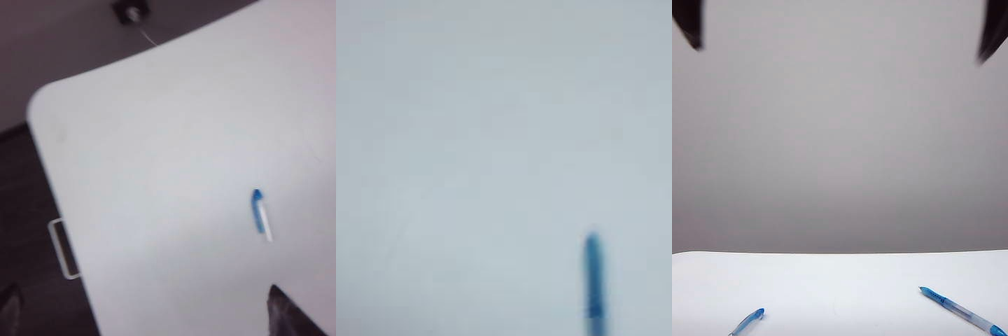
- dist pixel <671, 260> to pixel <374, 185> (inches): 7.8
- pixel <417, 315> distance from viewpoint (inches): 16.5
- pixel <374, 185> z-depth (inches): 17.9
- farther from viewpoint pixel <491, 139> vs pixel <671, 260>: pixel <491, 139>
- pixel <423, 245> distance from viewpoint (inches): 17.0
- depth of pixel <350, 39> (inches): 19.5
